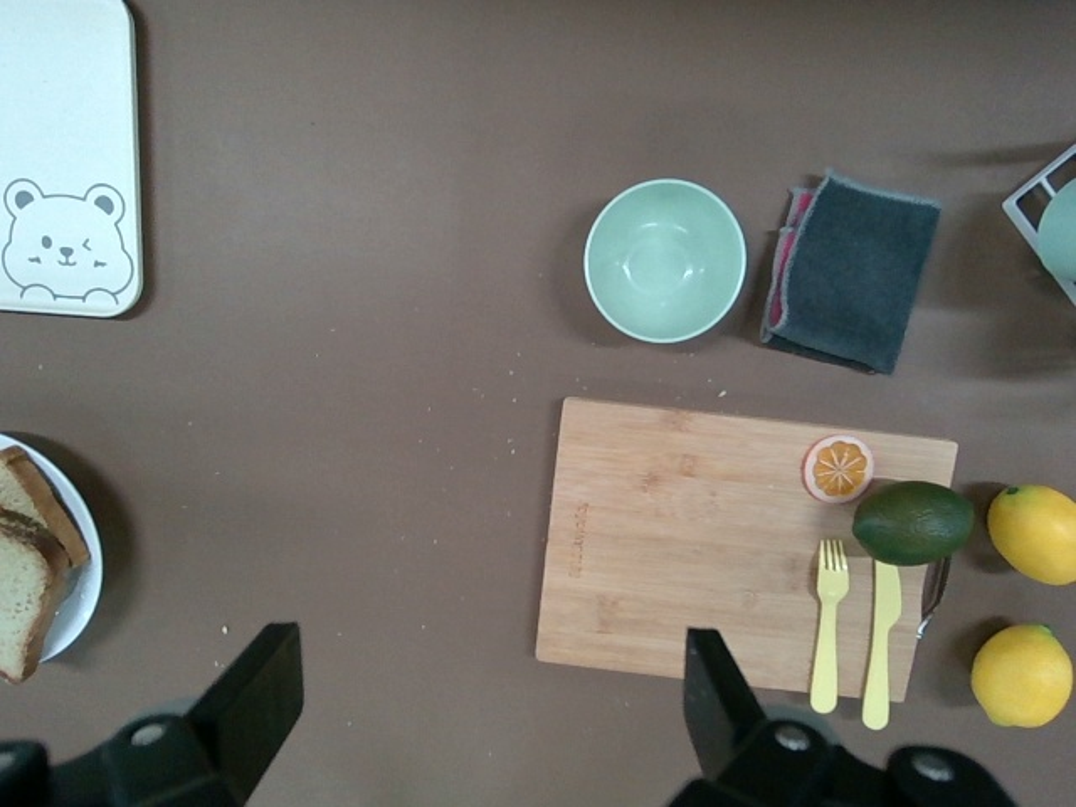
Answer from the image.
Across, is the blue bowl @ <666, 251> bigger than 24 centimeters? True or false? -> False.
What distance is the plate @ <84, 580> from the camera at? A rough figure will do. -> 57 centimeters from the camera.
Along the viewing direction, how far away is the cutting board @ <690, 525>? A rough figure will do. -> About 55 centimeters.
